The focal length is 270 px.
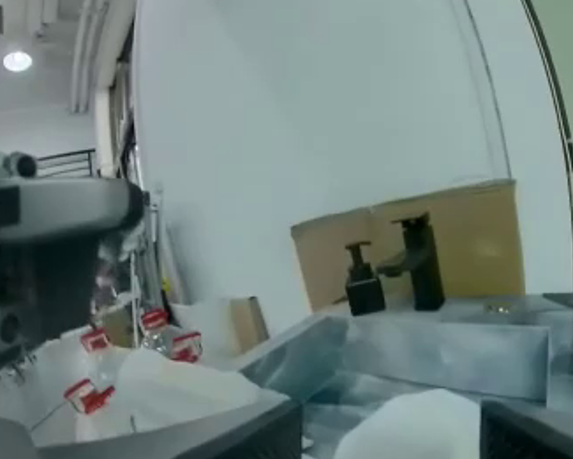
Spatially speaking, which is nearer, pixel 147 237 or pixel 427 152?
pixel 427 152

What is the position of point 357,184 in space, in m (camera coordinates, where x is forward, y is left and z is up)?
(0.617, -0.160, 0.109)

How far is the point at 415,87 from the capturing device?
472 millimetres

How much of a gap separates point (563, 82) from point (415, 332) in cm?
60.3

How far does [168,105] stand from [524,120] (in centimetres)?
172.0

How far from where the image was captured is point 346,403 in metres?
0.41

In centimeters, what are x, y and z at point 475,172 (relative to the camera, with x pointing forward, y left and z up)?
(40.0, -32.9, 11.8)

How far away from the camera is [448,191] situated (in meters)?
0.42

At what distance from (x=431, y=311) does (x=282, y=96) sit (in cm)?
70.9

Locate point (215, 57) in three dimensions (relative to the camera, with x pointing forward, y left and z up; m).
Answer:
(1.077, 0.324, 0.698)

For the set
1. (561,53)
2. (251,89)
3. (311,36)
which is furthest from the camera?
(251,89)

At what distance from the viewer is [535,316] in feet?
0.79

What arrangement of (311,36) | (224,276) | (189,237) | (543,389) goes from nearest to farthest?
(543,389)
(311,36)
(224,276)
(189,237)

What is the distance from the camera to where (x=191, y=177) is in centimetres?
137.6

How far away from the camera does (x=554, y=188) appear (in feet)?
0.91

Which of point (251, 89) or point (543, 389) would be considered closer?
point (543, 389)

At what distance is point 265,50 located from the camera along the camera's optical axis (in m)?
0.82

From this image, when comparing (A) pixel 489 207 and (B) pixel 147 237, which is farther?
(B) pixel 147 237

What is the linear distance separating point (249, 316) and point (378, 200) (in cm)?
75.0

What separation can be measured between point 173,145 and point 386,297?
1.45m

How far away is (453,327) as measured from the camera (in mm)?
315

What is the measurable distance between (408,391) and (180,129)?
1.52 meters

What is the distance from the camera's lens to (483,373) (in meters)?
0.28
